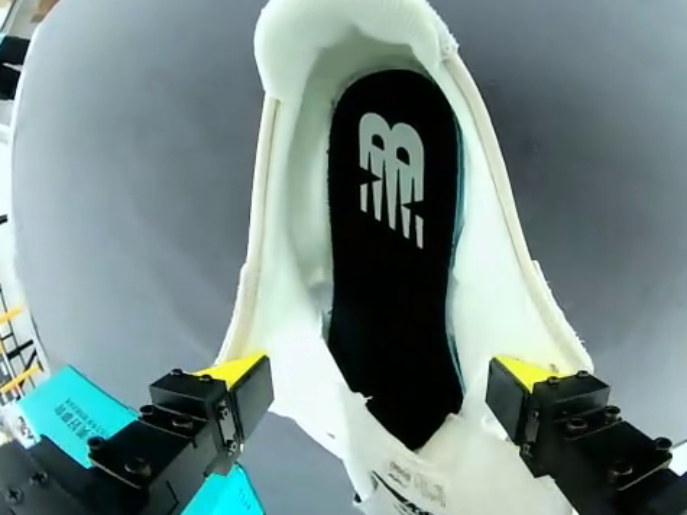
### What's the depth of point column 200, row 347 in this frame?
Its depth is about 0.239 m.

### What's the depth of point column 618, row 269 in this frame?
Its depth is about 0.148 m.

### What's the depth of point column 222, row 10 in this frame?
Its depth is about 0.165 m.

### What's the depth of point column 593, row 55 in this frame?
Its depth is about 0.117 m.

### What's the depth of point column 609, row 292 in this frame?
Its depth is about 0.153 m.

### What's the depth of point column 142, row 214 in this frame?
Its depth is about 0.221 m.

